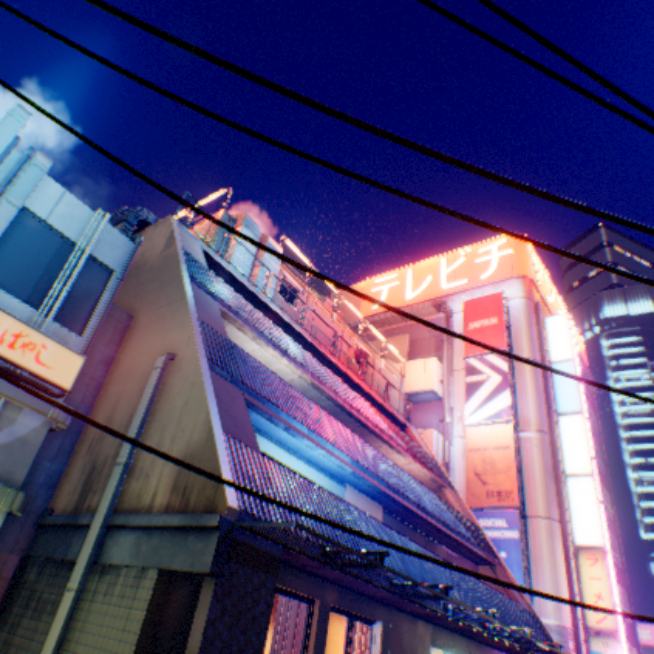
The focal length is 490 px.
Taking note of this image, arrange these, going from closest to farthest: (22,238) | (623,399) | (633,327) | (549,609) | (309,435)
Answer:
(22,238) → (309,435) → (549,609) → (623,399) → (633,327)

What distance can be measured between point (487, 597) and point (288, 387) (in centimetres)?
931

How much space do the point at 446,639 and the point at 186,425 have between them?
10668mm

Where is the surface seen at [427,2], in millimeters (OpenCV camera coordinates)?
(688, -2257, 3404)

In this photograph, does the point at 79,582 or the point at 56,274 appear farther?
the point at 56,274

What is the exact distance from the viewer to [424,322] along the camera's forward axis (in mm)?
3494

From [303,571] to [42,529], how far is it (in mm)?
5393

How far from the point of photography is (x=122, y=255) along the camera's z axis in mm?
10159

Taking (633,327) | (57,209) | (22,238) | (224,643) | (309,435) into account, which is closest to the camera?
(224,643)

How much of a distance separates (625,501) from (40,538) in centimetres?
7850

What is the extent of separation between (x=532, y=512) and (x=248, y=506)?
2174 cm

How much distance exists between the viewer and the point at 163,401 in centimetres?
994

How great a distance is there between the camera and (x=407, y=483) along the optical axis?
1750cm

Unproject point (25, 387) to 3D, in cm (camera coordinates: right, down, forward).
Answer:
(-220, 43, 349)

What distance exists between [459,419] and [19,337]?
26473mm

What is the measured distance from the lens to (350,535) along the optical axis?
10.5m

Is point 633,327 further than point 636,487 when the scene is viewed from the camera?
Yes

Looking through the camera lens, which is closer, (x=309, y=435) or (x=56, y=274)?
(x=56, y=274)

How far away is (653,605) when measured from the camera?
63288mm

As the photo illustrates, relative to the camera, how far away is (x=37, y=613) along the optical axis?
338 inches

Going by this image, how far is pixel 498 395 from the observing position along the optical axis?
28732 mm

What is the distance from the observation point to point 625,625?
109 ft

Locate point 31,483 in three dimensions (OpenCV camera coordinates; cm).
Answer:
(-620, 325, 1012)
